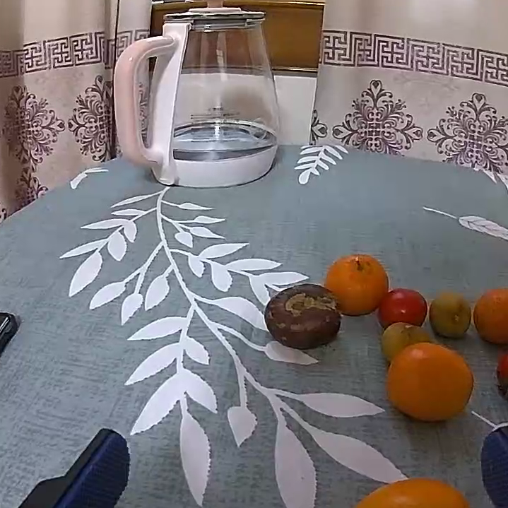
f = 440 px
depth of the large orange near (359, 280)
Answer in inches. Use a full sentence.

The distance between the lens and the large orange near (359, 280) is 10.1 in.

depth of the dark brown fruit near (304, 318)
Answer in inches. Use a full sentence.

The distance between the lens and the dark brown fruit near (304, 318) is 9.2 in.

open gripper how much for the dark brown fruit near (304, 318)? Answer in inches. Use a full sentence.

The span of the dark brown fruit near (304, 318) from edge to edge is 1.6 in.

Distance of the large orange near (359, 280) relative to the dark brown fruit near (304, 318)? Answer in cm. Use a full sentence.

The distance separating the dark brown fruit near (304, 318) and the large orange near (359, 280) is roughly 4.6 cm.

